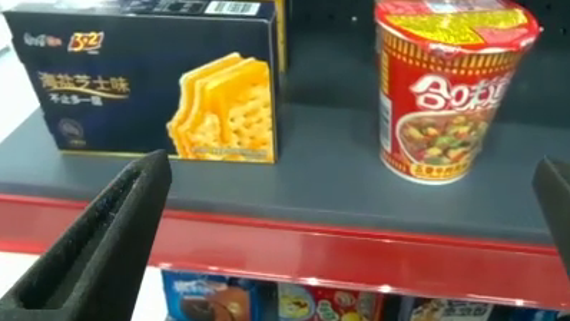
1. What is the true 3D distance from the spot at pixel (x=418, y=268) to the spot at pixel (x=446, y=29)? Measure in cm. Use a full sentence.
The real-world distance between the spot at pixel (x=418, y=268) and the spot at pixel (x=446, y=29) is approximately 13.7 cm.
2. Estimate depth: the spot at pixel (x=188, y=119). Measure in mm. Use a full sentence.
In camera coordinates, the spot at pixel (x=188, y=119) has a depth of 313 mm.
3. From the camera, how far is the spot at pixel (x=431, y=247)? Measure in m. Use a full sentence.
The camera sees the spot at pixel (x=431, y=247) at a depth of 0.268 m.
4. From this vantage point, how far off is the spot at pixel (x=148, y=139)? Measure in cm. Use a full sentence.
The range from the camera to the spot at pixel (x=148, y=139) is 32.7 cm.
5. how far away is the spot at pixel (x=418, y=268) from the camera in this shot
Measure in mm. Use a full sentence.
The spot at pixel (x=418, y=268) is at a depth of 272 mm.
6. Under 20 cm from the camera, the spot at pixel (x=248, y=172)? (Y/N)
N
